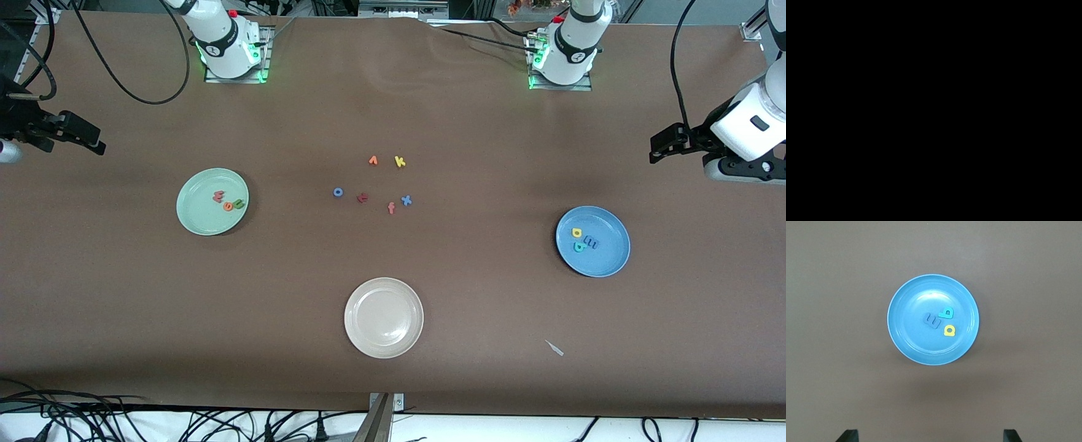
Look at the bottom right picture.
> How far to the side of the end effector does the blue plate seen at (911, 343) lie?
Estimate: 70 millimeters left.
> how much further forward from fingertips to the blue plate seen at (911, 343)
The blue plate seen at (911, 343) is 388 millimeters ahead.
